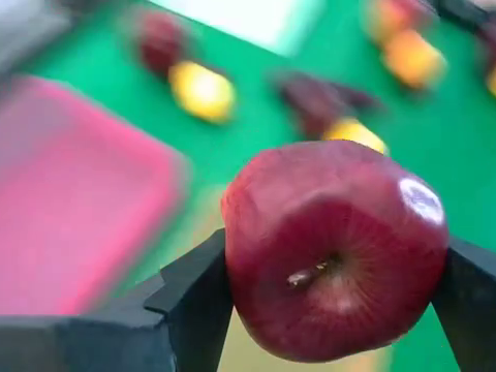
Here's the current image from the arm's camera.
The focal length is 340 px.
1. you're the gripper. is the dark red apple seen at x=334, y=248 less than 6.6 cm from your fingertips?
Yep
